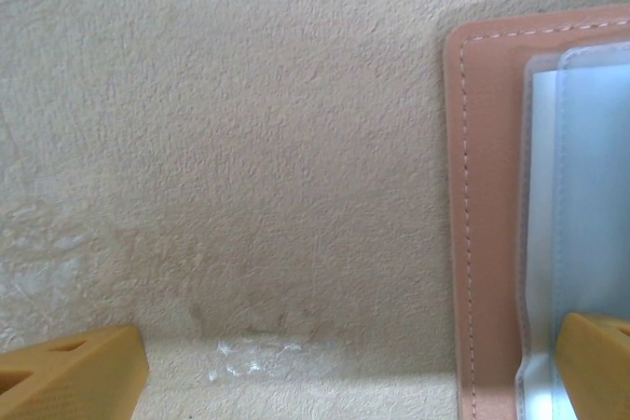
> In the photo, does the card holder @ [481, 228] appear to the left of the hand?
No
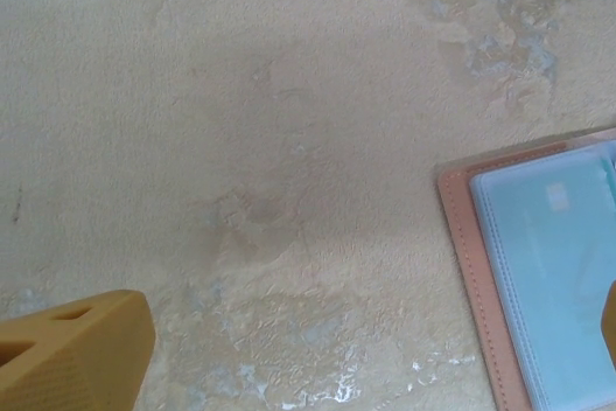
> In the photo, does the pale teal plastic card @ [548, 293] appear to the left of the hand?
No
